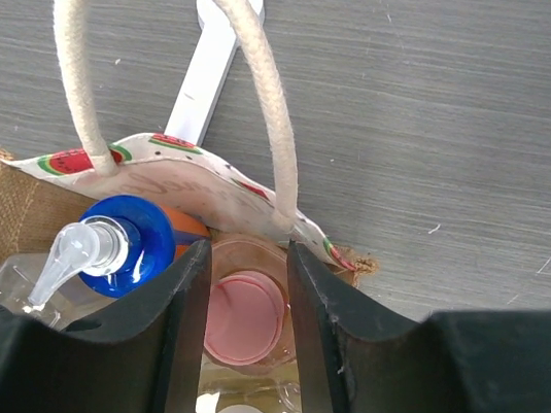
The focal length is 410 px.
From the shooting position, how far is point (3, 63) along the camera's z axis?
36.6 cm

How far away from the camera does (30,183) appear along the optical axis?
0.711 ft

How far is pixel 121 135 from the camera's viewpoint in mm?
356

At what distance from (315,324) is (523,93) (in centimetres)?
35.5

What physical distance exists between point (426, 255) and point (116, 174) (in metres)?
0.249

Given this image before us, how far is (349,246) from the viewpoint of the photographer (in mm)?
340

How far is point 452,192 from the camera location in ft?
1.123

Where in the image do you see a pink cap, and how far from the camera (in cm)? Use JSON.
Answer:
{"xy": [243, 315], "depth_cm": 17.6}

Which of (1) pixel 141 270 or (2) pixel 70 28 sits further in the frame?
(1) pixel 141 270

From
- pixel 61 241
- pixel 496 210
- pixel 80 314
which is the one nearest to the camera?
pixel 61 241

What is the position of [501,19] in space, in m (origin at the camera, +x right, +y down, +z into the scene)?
(0.195, -0.162, 0.355)

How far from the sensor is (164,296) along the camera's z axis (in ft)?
0.298

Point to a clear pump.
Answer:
(119, 246)

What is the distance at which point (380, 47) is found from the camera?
1.168ft

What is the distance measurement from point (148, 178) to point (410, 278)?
22.3cm

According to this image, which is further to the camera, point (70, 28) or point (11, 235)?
point (11, 235)

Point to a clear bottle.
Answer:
(0, 278)

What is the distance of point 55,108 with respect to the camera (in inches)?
14.18

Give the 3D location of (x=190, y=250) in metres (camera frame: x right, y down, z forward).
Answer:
(-0.028, 0.015, 0.132)

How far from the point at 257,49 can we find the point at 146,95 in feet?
0.804
